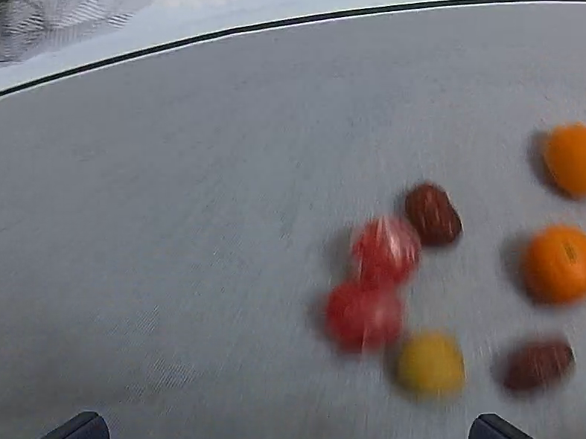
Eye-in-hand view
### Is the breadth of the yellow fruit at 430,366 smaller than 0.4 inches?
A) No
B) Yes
A

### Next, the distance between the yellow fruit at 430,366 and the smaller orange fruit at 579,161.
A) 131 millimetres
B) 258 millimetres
A

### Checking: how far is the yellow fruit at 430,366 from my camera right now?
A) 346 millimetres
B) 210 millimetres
B

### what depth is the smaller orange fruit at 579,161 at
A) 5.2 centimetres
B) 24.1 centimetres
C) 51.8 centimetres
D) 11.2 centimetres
B

